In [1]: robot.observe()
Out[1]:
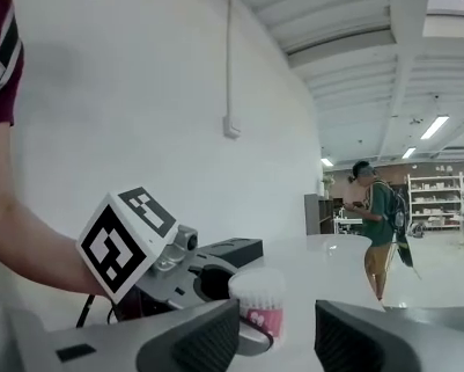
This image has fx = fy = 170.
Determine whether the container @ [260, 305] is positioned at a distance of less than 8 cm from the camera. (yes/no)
no
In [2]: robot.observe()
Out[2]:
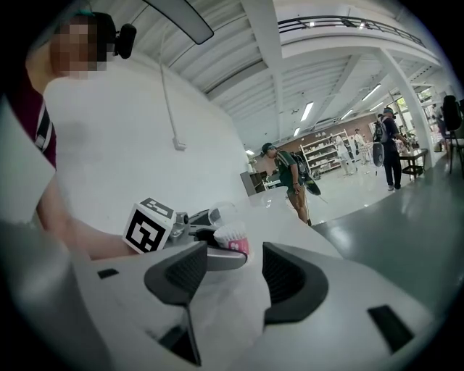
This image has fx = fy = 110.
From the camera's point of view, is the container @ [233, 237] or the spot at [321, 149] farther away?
spot at [321, 149]
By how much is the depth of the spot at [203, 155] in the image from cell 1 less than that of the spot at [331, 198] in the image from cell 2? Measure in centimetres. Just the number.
150.3
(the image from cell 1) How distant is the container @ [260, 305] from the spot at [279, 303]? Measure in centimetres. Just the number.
1.8
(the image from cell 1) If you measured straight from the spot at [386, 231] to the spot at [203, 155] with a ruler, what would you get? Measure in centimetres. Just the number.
160.3
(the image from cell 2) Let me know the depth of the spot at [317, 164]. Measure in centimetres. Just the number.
417.0
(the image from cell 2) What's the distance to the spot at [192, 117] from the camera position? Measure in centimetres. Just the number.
97.6
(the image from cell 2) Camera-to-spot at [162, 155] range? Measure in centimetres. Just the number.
57.7
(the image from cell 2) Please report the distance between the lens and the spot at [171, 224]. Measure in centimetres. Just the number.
13.6
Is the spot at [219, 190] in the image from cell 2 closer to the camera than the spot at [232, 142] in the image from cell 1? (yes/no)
no
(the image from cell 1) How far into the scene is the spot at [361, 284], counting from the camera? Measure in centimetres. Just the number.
30.8
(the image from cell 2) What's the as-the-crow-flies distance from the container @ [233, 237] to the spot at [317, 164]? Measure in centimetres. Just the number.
557.7
